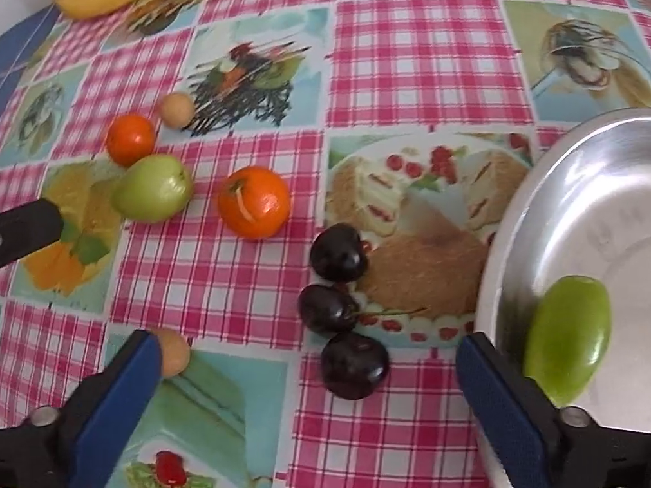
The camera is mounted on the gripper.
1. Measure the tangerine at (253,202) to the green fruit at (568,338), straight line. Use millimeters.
150 millimeters
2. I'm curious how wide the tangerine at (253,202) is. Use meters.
0.036 meters
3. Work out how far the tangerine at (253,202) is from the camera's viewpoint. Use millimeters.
186 millimeters
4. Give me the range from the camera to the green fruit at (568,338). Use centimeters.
12.3 centimeters
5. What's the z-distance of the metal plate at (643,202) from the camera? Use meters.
0.156 meters
